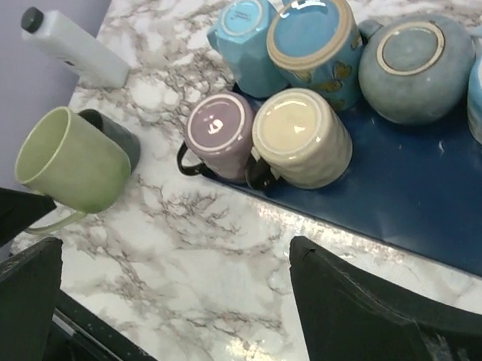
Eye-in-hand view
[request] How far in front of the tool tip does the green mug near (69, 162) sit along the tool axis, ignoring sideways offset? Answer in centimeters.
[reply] About 17.7 cm, forward only.
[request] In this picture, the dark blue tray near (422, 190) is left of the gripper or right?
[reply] Right.
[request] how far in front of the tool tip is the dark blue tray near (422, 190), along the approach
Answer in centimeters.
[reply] That'd be 17.3 cm.
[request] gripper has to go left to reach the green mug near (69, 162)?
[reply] Yes
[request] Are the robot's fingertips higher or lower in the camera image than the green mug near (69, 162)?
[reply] In the camera image, the robot's fingertips appear lower than the green mug near (69, 162).
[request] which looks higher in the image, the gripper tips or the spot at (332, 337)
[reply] The gripper tips are higher in the image.
